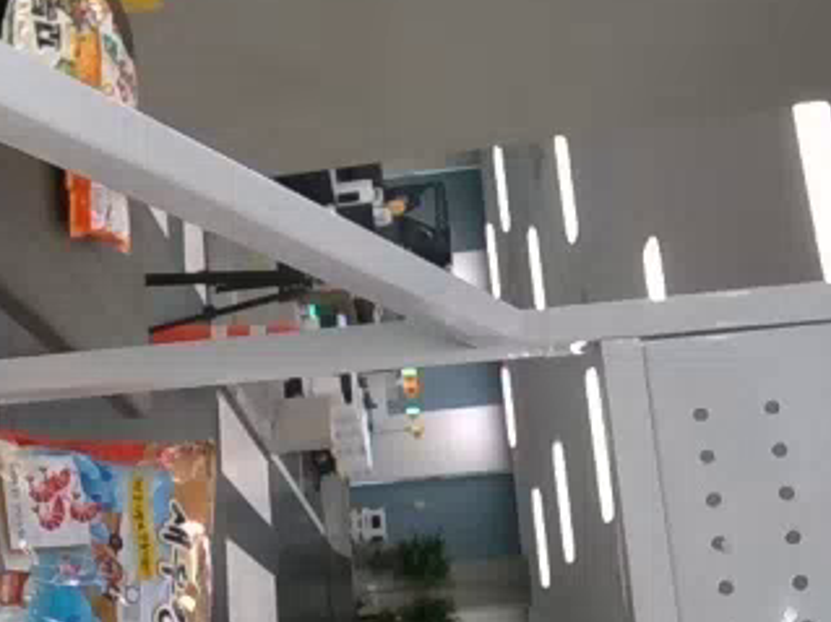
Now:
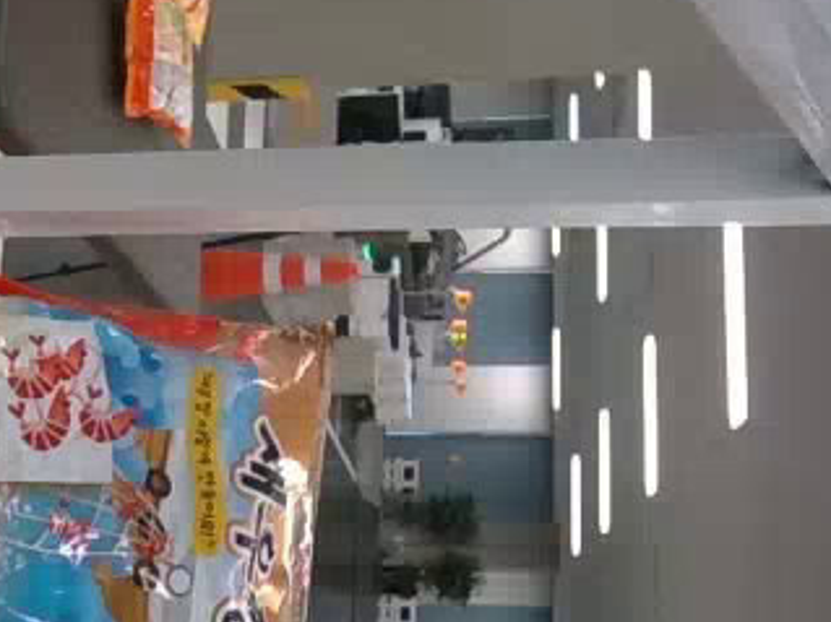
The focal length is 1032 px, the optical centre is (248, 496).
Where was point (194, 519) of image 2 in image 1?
[137, 560]
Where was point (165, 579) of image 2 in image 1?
[124, 594]
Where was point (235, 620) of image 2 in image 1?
[166, 615]
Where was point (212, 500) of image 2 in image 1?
[147, 549]
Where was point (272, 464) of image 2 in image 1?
[181, 526]
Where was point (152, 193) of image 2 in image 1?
[100, 367]
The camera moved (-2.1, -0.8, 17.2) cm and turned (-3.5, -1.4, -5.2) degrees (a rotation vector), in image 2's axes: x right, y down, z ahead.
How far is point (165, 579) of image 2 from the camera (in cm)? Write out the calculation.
In image 1: (124, 594)
Lens distortion: small
With the camera's turn undone = (124, 594) rotated by (3.5, 1.4, 5.2) degrees = (144, 520)
Disparity in y = 520 − 579 = -59 px
Pixels from centre = 520 − 496 = 24 px
Depth = (focal length × move down − pixels from centre × move ahead) ÷ disparity = (1032 × (-0.8) − 24 × 17.2) ÷ (-59) = (-825.6 − 412.8) ÷ (-59) = -1238.4 ÷ (-59) = 21.0 cm
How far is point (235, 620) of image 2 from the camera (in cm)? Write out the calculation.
In image 1: (166, 615)
Lens distortion: small
With the camera's turn undone = (166, 615) rotated by (3.5, 1.4, 5.2) degrees = (184, 545)
Disparity in y = 545 − 620 = -75 px
Pixels from centre = 545 − 496 = 49 px
Depth = (focal length × move down − pixels from centre × move ahead) ÷ disparity = (1032 × (-0.8) − 49 × 17.2) ÷ (-75) = (-825.6 − 842.8) ÷ (-75) = -1668.4 ÷ (-75) = 22.2 cm
